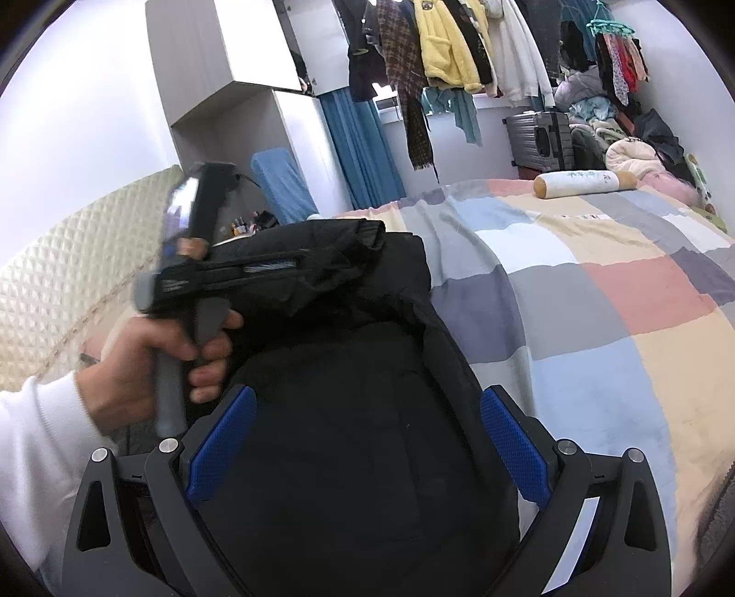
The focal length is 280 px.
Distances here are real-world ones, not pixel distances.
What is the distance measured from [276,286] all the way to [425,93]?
1728 mm

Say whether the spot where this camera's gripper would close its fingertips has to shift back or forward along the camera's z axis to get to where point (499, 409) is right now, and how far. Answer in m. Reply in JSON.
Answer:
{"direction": "back", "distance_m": 0.038}

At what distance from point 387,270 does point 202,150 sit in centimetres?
149.1

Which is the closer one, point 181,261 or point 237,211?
point 181,261

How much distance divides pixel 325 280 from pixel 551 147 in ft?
5.850

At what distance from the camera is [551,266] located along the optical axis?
1.198ft

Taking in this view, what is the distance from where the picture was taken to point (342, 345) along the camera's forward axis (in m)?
0.307

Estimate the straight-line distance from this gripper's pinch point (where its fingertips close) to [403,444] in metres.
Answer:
0.104

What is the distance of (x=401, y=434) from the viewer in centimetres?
20.7

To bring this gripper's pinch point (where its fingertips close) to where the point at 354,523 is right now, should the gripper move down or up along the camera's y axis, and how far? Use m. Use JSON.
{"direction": "down", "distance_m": 0.106}

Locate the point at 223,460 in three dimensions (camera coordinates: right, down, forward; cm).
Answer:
(-4.8, 5.2, 7.7)

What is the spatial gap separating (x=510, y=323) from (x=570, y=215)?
425mm

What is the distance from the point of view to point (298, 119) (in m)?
1.365

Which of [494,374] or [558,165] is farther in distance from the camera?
[558,165]

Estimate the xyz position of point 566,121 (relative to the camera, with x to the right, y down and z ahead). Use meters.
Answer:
(1.247, -1.141, 1.120)

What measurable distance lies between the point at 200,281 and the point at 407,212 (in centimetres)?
68.1

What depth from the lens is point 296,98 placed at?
1.352 metres

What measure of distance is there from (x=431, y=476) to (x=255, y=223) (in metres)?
1.592

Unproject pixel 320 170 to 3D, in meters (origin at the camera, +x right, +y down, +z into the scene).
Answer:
(-0.282, -0.859, 1.628)

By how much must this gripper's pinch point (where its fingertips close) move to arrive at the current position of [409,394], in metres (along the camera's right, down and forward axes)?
(0.039, 0.042, 0.110)

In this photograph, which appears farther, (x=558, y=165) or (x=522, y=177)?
(x=522, y=177)

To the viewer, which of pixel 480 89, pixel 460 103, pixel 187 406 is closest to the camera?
pixel 187 406

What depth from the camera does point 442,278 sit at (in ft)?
1.423

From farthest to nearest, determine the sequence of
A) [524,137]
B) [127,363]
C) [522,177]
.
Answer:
[522,177] > [524,137] > [127,363]

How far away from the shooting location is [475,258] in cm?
44.8

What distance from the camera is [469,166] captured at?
6.411 ft

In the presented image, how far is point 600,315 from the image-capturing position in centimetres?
25.5
